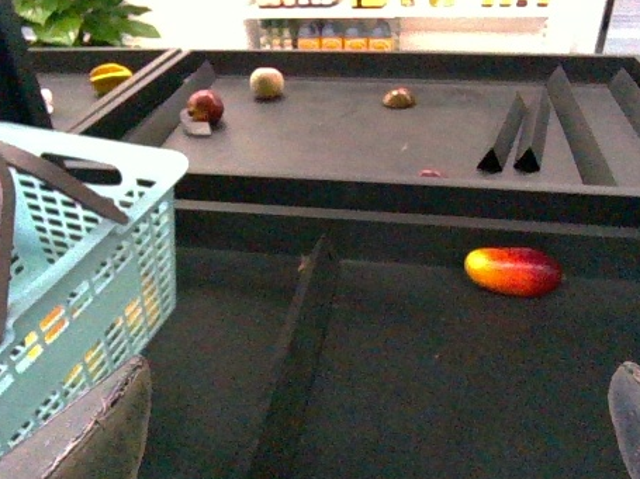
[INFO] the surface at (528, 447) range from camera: 55.2 cm
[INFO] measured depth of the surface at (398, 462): 54.4 cm
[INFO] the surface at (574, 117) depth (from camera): 120.0 cm
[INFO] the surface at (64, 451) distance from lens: 7.4 cm
